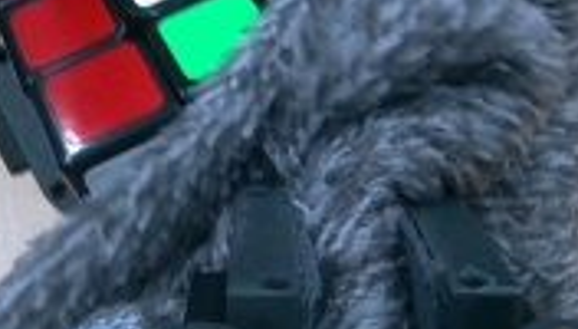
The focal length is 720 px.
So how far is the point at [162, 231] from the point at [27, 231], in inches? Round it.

The actual distance between the point at [162, 231] and the point at [27, 231] is close to 6 in.

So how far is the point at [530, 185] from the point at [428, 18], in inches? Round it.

The actual distance between the point at [530, 185] and the point at [428, 18] is close to 1 in.

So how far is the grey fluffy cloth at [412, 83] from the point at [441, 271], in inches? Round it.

The actual distance between the grey fluffy cloth at [412, 83] and the point at [441, 271] is close to 1 in.

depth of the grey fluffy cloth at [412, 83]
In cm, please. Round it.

The range from the camera to the grey fluffy cloth at [412, 83] is 9 cm.

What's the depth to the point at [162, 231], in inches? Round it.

Measured from the camera, the point at [162, 231] is 4 in away.

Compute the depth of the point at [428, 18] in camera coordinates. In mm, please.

From the viewpoint of this photo, the point at [428, 18] is 92 mm away.

